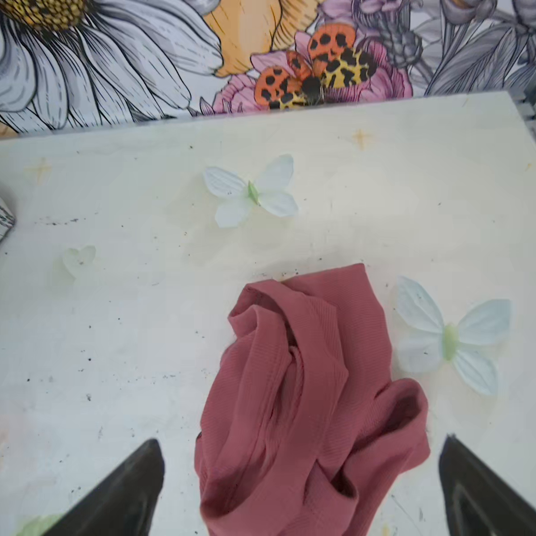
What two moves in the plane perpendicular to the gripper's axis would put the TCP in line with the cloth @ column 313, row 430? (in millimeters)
right: 9 / down: 54
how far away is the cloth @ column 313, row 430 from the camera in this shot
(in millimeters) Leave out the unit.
164
